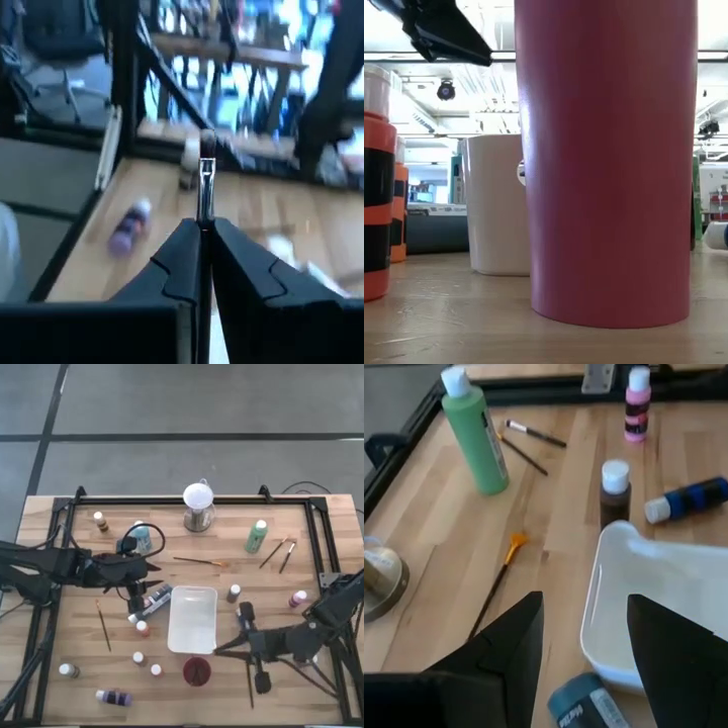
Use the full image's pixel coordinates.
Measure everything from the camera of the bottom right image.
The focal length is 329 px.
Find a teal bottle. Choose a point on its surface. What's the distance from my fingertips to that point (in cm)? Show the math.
Where the fingertips would meet: pixel (586, 606), depth ≈ 11.0 cm
Teal bottle: pixel (583, 706), depth ≈ 24.6 cm
Ahead = object depth − fingertip depth = 24.6 − 11.0 = 13.6 cm
Right of the fingertips ≈ 1.1 cm
Down from the fingertips ≈ 9.9 cm
Distance = √(ahead² + right² + down²) = √(13.6² + 1.1² + 9.9²) = 16.9 cm
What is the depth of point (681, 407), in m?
0.534
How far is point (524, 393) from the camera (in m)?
0.600
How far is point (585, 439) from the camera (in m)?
0.519
